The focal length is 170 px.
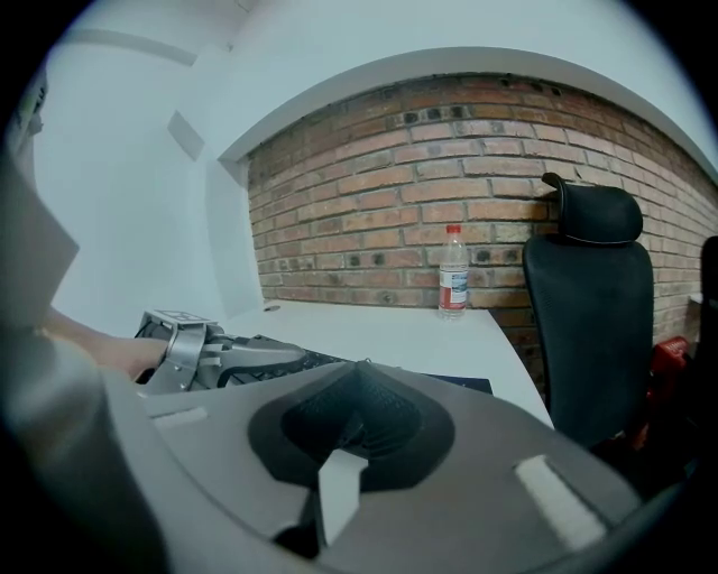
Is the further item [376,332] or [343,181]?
[343,181]

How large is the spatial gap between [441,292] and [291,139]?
86.4 cm

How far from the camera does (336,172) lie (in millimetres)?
553

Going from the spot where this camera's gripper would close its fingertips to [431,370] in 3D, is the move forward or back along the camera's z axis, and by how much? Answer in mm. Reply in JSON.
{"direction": "forward", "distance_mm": 166}

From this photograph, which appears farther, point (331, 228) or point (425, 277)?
point (331, 228)

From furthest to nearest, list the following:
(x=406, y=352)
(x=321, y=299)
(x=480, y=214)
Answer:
1. (x=321, y=299)
2. (x=480, y=214)
3. (x=406, y=352)

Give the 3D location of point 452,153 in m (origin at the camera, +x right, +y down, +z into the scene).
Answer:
(0.281, -0.398, 0.396)

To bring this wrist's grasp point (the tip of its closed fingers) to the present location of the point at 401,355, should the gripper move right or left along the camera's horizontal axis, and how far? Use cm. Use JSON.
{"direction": "right", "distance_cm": 9.3}

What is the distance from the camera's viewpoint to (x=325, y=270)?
0.665 meters

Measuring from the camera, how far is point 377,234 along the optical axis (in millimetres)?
550

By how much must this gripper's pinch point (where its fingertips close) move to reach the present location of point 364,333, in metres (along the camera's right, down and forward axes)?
(0.019, 0.076, 0.330)

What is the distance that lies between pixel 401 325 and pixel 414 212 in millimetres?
343

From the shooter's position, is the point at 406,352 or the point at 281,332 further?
the point at 281,332

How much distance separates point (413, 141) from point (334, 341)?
641 mm

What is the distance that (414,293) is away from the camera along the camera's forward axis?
0.545m

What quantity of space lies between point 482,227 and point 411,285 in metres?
0.285

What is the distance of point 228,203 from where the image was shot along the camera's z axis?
0.683 m

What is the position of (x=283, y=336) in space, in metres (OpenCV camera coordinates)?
(-0.220, 0.151, 0.454)

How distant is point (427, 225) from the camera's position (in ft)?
1.580

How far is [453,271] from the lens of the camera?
1.281 ft

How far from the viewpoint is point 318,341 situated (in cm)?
41.7

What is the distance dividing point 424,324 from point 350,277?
1.027 feet

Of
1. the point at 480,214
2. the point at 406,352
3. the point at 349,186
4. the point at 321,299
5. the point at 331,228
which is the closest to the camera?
the point at 406,352

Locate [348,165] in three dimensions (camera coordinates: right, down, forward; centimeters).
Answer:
(-3.9, -42.6, 53.0)

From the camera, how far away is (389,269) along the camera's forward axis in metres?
0.561

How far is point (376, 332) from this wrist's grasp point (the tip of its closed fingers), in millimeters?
341

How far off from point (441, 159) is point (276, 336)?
72.4cm
